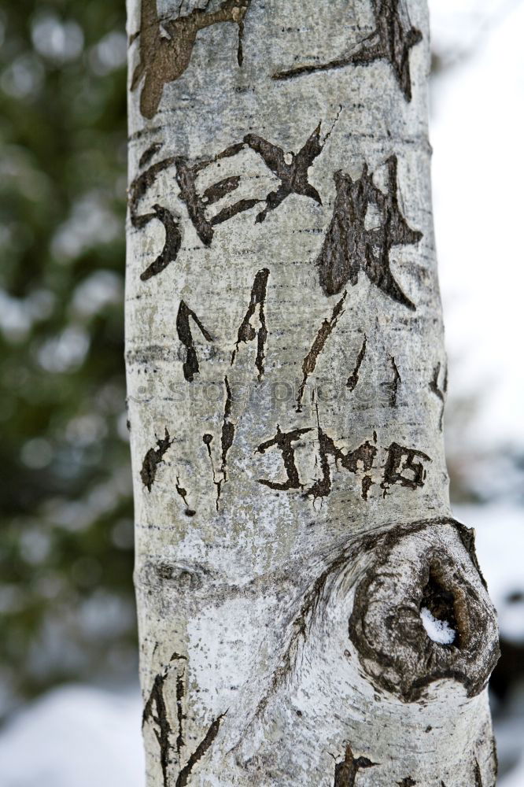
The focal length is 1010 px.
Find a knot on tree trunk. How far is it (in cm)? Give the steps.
Position in the image: (424, 614)
Edge pixels: (419, 696), (421, 532)
Apparent span = √((421 − 419)² + (696 − 532)²) = 164 px
Physical span ≈ 12.0 cm
Distance = focal length × physical span / apparent span = 1010 × 12.0 / 164 = 73.9 cm
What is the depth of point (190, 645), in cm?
80.5
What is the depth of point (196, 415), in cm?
79.8
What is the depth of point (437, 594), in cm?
76.0
